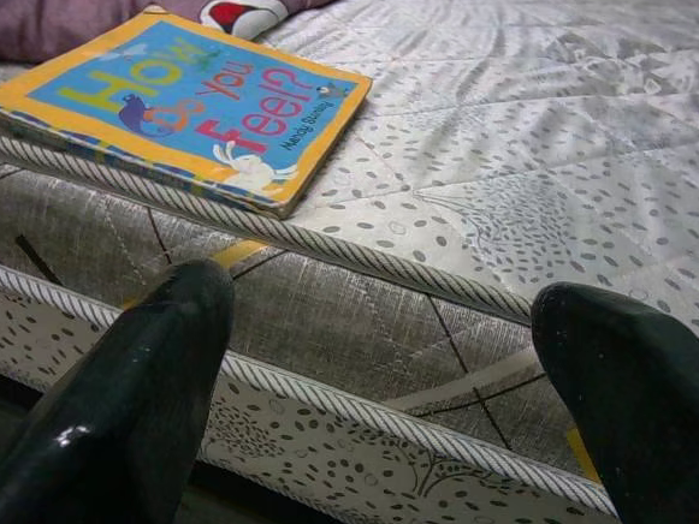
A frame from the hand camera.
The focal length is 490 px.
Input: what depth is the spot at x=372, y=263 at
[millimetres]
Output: I'd estimate 232 millimetres.
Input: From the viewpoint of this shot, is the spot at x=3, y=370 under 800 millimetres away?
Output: Yes.
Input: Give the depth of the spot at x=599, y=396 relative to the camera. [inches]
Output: I'd say 3.0 inches.
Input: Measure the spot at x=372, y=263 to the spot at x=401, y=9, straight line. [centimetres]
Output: Looks like 46.6 centimetres.
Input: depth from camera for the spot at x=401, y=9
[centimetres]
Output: It's roughly 58.2 centimetres from the lens.
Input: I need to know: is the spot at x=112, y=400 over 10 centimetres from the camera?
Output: No.
